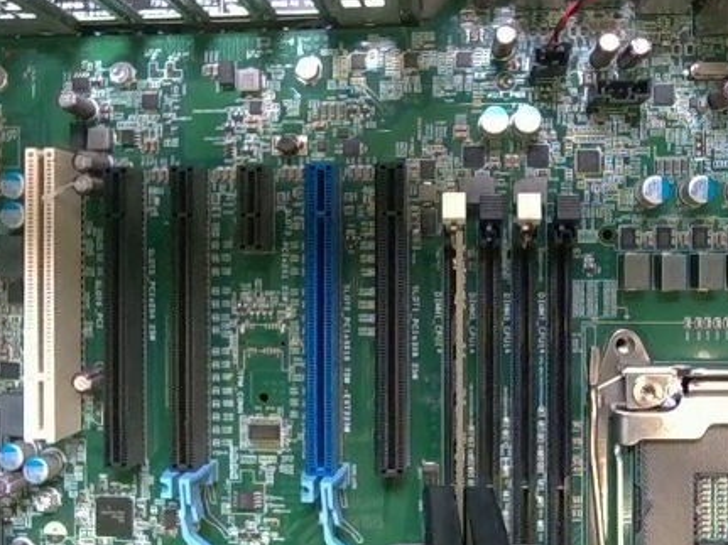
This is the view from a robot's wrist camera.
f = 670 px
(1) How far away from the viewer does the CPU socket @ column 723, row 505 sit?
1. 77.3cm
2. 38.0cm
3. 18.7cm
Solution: 3.
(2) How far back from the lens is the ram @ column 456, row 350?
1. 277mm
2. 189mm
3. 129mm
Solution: 2.
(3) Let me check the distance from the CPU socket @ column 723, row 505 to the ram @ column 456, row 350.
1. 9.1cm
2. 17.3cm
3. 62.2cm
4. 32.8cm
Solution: 1.
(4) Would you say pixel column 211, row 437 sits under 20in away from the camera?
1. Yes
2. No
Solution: 1.
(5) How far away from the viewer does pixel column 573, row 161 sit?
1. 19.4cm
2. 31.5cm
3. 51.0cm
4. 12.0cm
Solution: 1.
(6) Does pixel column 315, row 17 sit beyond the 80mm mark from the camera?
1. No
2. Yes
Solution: 2.
